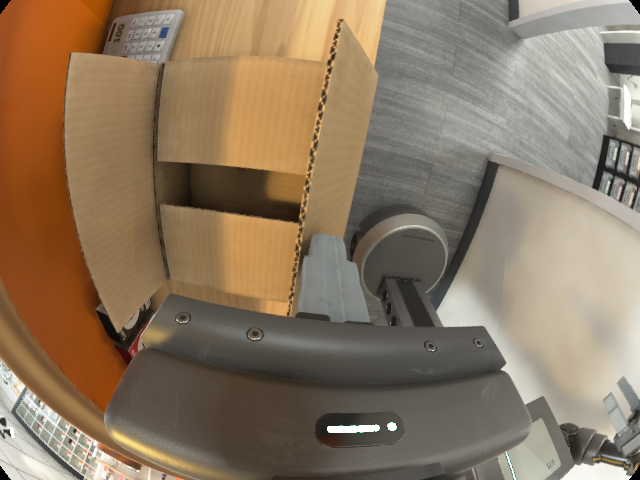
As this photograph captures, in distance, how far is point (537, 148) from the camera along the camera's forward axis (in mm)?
1044

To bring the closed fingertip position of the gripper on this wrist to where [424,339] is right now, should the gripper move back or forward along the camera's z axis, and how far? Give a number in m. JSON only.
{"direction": "back", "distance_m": 0.090}

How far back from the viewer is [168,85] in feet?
0.540

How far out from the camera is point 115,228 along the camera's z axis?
0.535ft

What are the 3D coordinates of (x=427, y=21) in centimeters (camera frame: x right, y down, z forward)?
(56.8, -115.4, 76.9)

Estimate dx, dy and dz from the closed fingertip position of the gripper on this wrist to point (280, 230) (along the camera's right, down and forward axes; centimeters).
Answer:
(-4.4, -1.5, 8.7)

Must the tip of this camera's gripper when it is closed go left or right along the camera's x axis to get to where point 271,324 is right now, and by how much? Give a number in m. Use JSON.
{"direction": "left", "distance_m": 0.017}

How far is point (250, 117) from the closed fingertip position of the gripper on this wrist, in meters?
0.138

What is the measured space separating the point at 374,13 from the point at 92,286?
65.6 centimetres

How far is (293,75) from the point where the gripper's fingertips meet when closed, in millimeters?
152

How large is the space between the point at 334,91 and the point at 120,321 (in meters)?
0.282

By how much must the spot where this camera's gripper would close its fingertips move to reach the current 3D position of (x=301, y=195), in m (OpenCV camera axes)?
(-0.028, -0.065, 0.157)

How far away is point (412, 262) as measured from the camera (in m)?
1.132

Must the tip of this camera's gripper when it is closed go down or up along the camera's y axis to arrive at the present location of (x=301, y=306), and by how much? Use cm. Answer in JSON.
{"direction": "down", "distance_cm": 2.0}

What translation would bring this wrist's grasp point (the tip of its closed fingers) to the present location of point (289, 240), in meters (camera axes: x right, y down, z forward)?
(-0.035, -0.005, 0.092)

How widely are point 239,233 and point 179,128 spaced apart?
12.8 cm

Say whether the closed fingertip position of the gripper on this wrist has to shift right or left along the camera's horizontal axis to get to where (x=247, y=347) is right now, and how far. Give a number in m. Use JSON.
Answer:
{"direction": "left", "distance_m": 0.021}

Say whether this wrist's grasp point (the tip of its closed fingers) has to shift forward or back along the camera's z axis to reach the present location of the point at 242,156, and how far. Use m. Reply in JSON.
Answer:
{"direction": "forward", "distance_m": 0.051}

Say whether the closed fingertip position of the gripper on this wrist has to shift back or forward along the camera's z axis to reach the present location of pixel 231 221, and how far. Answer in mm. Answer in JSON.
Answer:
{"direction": "forward", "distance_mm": 81}

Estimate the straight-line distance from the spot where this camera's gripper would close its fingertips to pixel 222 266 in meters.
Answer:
0.161
